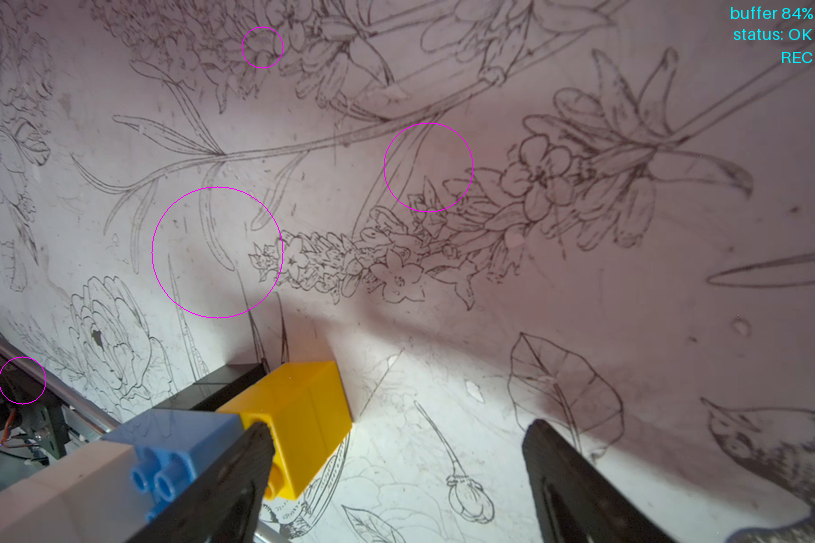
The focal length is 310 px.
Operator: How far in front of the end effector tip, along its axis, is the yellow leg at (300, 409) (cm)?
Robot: 2.0 cm
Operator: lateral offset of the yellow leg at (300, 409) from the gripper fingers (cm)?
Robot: 3.9 cm left
